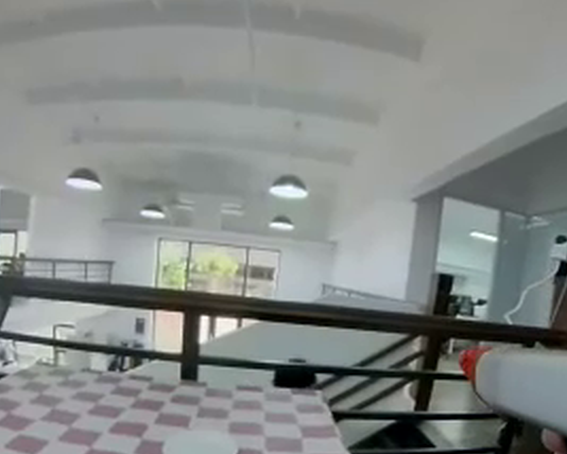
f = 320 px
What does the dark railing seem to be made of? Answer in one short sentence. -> The dark railing seems to be made of metal.
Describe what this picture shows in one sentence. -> A checkered surface sits beside a dark railing on an upper level, overlooking a bright white hall with hanging lamps and a large window at the far end.
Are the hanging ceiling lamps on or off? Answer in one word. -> On
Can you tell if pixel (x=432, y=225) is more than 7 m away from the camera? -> No.
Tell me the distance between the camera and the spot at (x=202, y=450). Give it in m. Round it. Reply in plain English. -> From the viewpoint of this photo, the spot at (x=202, y=450) is 0.5 m away.
